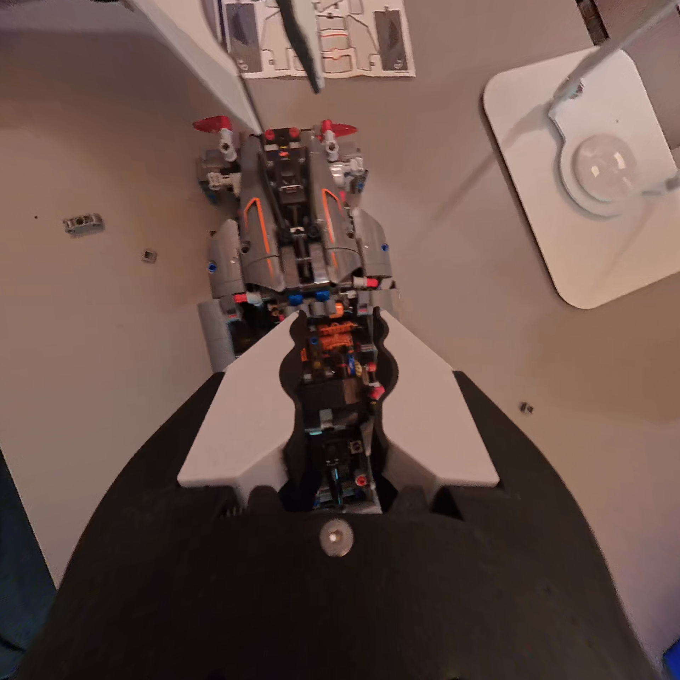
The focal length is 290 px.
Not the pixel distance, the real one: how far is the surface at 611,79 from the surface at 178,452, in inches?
About 18 in, straight-line.
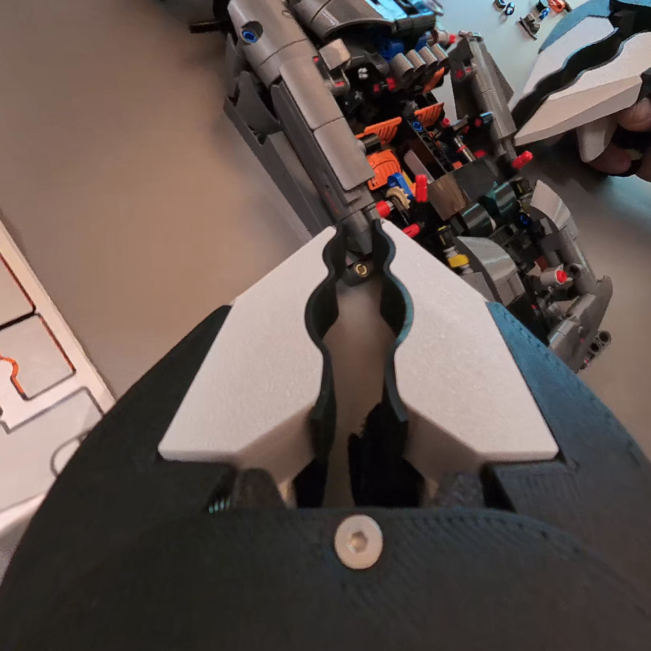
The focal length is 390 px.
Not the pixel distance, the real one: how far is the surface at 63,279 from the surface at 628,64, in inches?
About 11 in, straight-line.
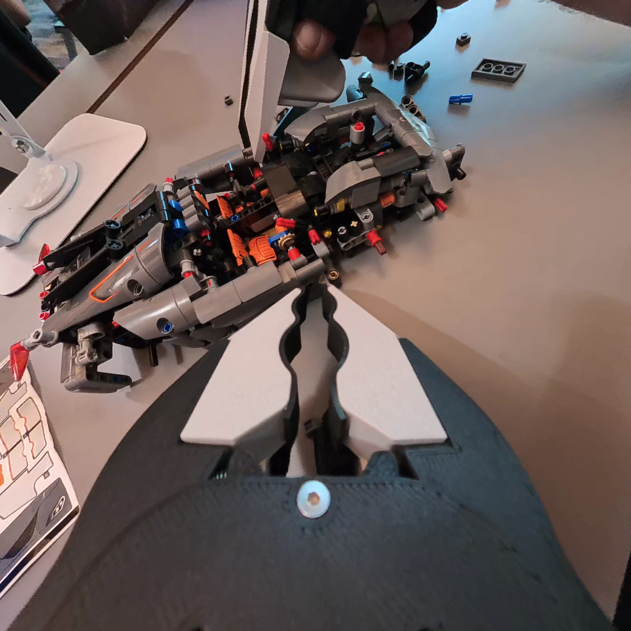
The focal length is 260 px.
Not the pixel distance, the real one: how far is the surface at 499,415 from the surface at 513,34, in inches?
About 11 in, straight-line.
